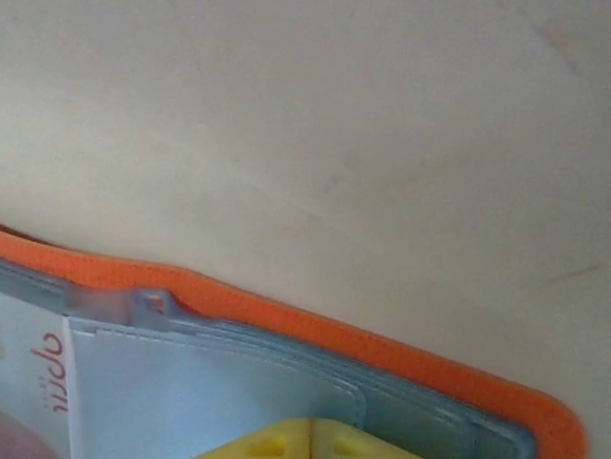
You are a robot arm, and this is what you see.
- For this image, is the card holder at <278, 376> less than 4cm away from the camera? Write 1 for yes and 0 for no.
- 0
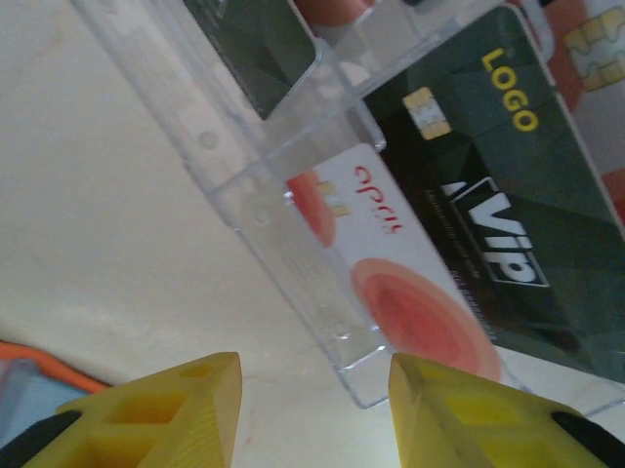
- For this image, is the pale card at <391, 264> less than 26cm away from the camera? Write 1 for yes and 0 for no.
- 1
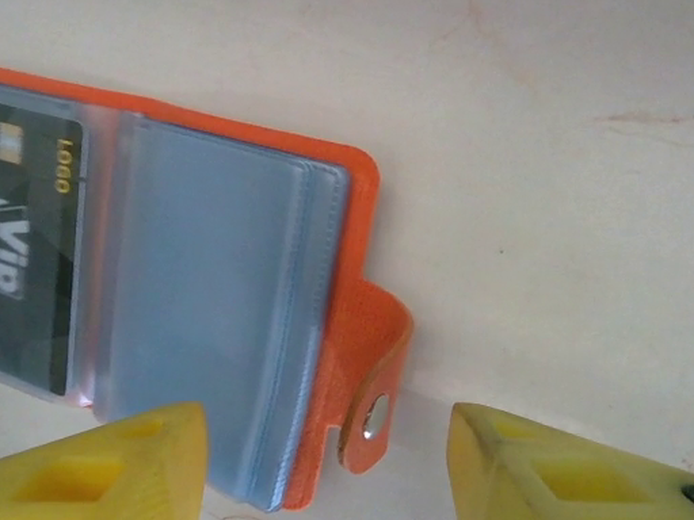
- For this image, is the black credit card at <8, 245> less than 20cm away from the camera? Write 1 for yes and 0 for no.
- 1
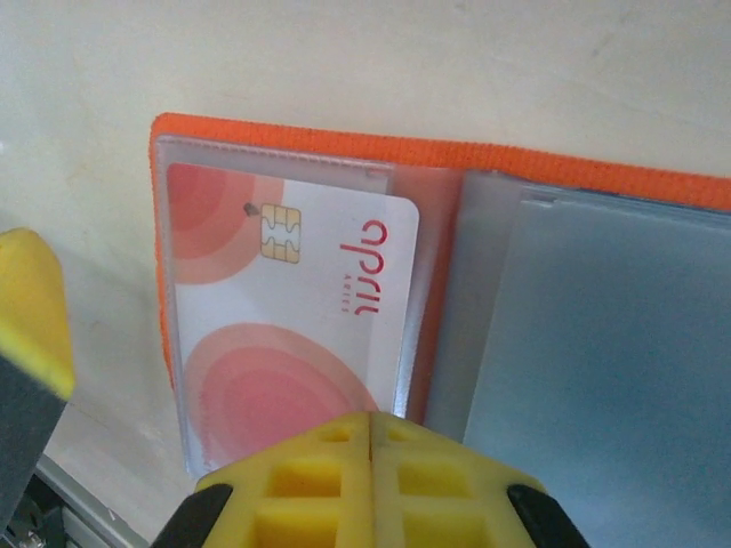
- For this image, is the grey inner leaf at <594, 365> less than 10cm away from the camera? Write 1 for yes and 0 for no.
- 1
